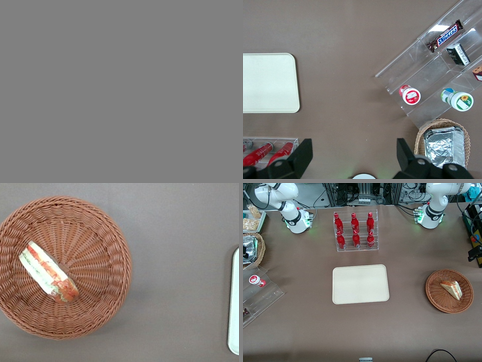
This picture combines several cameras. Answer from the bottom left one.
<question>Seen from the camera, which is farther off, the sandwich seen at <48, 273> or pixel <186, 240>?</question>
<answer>pixel <186, 240></answer>
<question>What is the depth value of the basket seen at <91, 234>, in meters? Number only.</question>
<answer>0.551</answer>
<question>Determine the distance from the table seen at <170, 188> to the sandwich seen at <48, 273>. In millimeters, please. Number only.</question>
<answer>317</answer>
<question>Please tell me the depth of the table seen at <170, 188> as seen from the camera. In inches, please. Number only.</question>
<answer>22.5</answer>
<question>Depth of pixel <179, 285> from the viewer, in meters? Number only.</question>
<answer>0.600</answer>
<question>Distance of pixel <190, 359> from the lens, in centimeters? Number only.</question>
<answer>62.7</answer>
